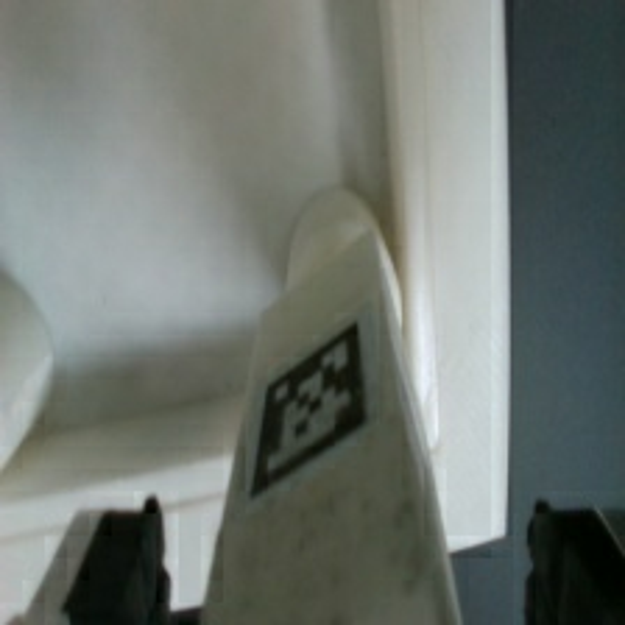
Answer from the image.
the point at (32, 99) depth (from camera) (centimetres) = 14
distance between the point at (464, 431) and the point at (431, 330) (centimetres) = 2
the point at (394, 578) depth estimate (centimetres) = 5
distant one of the point at (258, 408), the point at (431, 330) = point at (431, 330)
